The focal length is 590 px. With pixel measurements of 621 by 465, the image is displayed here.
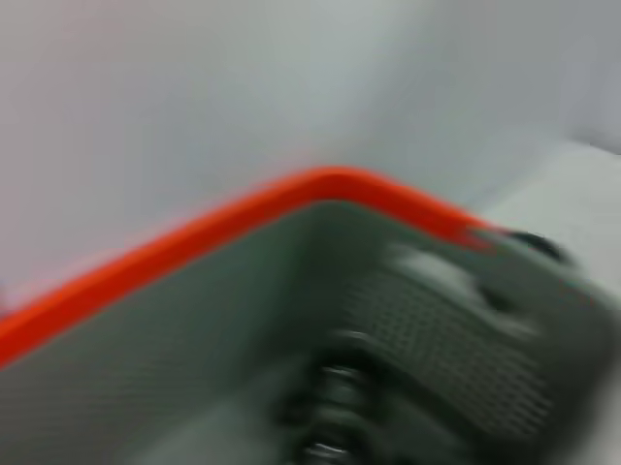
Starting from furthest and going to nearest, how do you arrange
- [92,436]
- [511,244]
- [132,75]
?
[92,436] > [511,244] > [132,75]

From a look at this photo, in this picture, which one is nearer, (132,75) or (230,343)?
(132,75)

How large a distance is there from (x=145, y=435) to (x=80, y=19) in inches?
12.18

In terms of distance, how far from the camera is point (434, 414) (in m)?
0.474

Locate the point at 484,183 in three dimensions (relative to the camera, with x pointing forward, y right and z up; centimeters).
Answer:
(72.6, 22.1, 6.5)

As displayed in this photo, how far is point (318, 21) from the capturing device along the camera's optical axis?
1.256ft

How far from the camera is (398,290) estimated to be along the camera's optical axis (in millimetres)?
440

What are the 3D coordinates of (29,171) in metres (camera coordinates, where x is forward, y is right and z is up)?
(0.293, -0.135, 0.032)

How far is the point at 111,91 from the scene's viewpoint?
0.303m

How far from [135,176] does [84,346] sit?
0.110 meters

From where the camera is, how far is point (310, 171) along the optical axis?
0.427m

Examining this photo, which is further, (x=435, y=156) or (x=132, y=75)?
(x=435, y=156)

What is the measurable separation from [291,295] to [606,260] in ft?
1.194

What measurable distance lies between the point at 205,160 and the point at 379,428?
25.7cm

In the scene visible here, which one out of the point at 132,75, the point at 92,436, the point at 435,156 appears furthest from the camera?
the point at 435,156

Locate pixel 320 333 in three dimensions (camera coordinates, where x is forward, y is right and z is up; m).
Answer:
(0.510, 0.015, -0.084)

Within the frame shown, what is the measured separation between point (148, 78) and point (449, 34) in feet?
0.955

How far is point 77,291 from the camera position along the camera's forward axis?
0.338m

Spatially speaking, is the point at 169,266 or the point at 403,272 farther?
the point at 403,272

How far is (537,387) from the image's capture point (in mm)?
386

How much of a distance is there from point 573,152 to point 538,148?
4.9cm

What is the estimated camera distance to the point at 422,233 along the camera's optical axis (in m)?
0.401

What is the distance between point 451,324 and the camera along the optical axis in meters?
0.420
